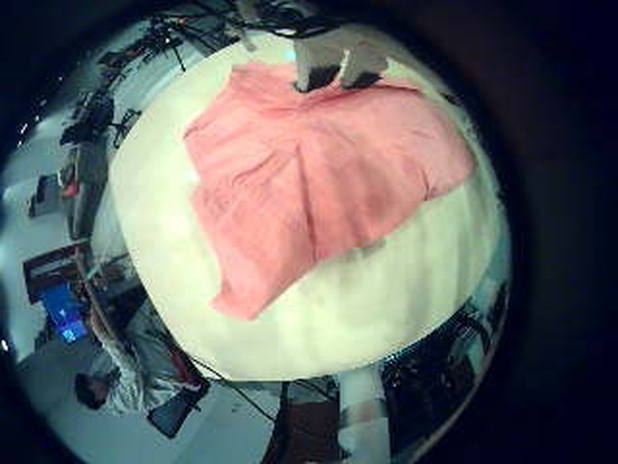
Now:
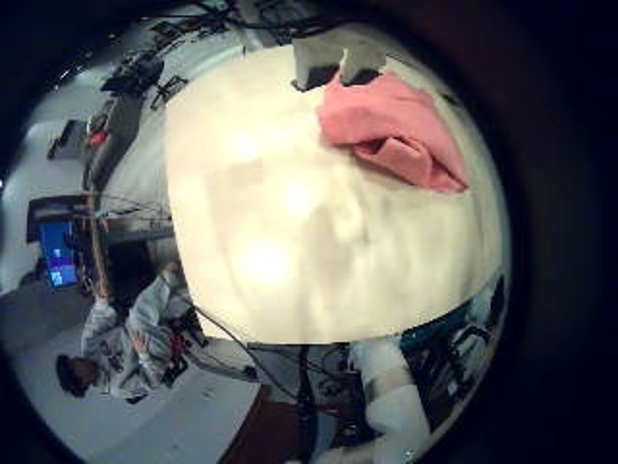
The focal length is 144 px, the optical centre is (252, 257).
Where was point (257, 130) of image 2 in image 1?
[182, 199]
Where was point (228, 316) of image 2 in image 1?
[215, 363]
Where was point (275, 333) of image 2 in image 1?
[255, 374]
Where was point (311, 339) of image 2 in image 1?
[287, 376]
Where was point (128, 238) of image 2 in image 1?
[125, 288]
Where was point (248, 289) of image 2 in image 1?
[221, 345]
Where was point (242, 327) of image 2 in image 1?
[229, 370]
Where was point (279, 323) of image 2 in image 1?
[255, 367]
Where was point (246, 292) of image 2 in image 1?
[221, 347]
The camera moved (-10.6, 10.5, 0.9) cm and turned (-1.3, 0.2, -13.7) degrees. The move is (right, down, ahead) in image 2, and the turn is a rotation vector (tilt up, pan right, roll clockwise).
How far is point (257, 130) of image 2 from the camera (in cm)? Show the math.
In image 1: (182, 199)
Lens distortion: too large to triangulate
Estimated depth ≈ 21.7 cm
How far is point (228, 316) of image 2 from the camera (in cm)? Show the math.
In image 1: (215, 363)
Lens distortion: too large to triangulate
Estimated depth ≈ 31.8 cm
